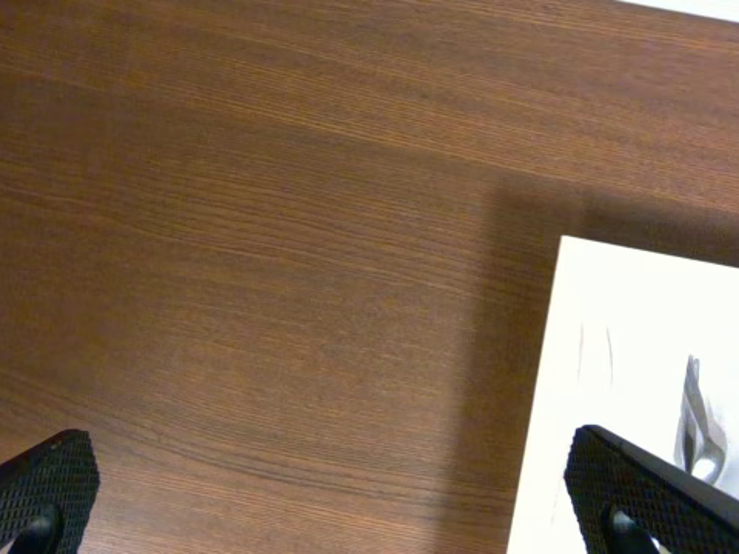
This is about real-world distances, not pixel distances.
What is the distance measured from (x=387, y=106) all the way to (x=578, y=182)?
6.25 inches

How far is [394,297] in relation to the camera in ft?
1.257

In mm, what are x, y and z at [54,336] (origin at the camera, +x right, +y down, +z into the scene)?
(-242, 46, 366)

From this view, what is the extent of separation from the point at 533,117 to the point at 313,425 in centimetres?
29.1

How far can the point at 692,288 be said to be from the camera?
357 millimetres

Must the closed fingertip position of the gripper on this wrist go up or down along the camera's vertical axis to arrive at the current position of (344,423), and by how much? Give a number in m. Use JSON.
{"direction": "down", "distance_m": 0.077}

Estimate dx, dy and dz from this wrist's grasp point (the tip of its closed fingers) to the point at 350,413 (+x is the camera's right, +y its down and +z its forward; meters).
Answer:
(-0.008, 0.069, 0.282)

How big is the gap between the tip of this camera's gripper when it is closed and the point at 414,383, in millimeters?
292

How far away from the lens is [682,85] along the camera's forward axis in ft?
1.330

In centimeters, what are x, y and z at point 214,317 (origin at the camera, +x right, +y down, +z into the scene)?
(-11.8, 3.1, 37.4)

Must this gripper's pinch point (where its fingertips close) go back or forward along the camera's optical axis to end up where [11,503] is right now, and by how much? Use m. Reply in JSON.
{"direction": "back", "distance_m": 0.027}

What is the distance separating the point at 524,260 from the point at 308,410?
199mm

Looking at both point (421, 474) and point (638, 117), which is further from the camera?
point (638, 117)

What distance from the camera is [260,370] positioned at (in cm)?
37.4

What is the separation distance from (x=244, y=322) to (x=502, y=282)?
0.654 ft

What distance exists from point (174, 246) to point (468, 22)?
11.40 inches

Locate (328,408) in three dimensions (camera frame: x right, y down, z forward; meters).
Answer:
(-0.031, 0.099, 0.376)

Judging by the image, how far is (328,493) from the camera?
373 millimetres

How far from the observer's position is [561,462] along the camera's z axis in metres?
0.384

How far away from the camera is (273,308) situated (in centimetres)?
37.7

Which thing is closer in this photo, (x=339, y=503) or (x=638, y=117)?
(x=339, y=503)

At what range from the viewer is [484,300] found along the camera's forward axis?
387 millimetres

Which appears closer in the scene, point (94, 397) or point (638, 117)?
point (94, 397)

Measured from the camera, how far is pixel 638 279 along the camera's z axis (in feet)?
1.188

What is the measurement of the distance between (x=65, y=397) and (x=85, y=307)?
71 mm
